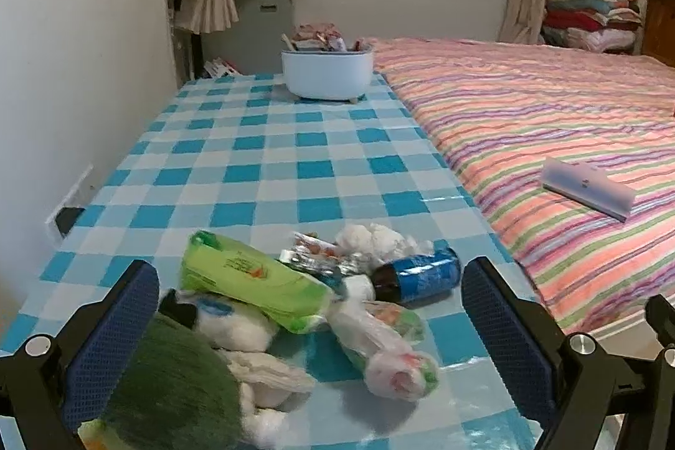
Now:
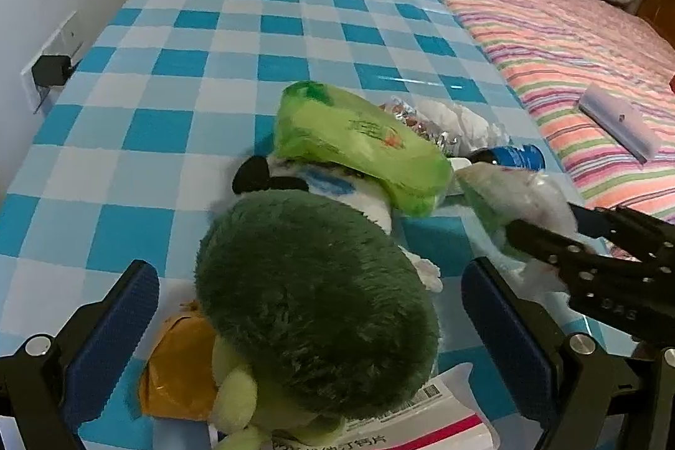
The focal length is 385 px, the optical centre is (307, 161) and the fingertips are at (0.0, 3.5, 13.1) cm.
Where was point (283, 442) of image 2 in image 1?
out of view
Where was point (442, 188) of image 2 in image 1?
[316, 307]
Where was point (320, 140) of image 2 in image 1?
[201, 276]
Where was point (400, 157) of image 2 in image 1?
[263, 286]
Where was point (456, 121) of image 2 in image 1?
[369, 240]
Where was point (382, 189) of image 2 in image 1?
[258, 311]
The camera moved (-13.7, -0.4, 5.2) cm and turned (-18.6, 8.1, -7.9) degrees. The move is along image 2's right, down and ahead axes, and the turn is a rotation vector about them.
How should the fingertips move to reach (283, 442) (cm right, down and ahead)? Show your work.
In image 1: out of view, so can't triangulate
Depth by eye ≈ 14.0 cm
Right of the camera ≈ -1.1 cm
Down from the camera ≈ 12.8 cm
Offset = (right, down, depth) − fingertips = (-1.1, 12.8, 14.0) − (0.0, 3.5, 13.1) = (-1.1, 9.3, 0.9) cm
Between the fingers? no
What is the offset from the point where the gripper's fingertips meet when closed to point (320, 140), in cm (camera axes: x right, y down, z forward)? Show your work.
In image 1: (201, 276)
Lens distortion: small
Corrected for the turn = (201, 276) rotated by (18.6, -8.1, 7.9) degrees = (138, 131)
Parallax in x = 138 − 320 = -182 px
Pixels from centre = 138 − 307 = -169 px
Depth = (focal length × move right − pixels from centre × move ahead) ÷ parallax = (385 × (-13.7) − (-169) × 5.2) ÷ (-182) = (-5274.5 − (-878.8)) ÷ (-182) = -4395.7 ÷ (-182) = 24.2 cm
Right of the camera = (x − centre x) × depth ÷ focal length = (320 − 307) × 24.2 ÷ 385 = 0.8 cm
Down from the camera = (y − centre y) × depth ÷ focal length = (140 − 161) × 24.2 ÷ 385 = -1.3 cm
Offset = (right, down, depth) − fingertips = (0.8, -1.3, 24.2) − (0.0, 3.5, 13.1) = (0.8, -4.8, 11.1) cm
Between the fingers? no
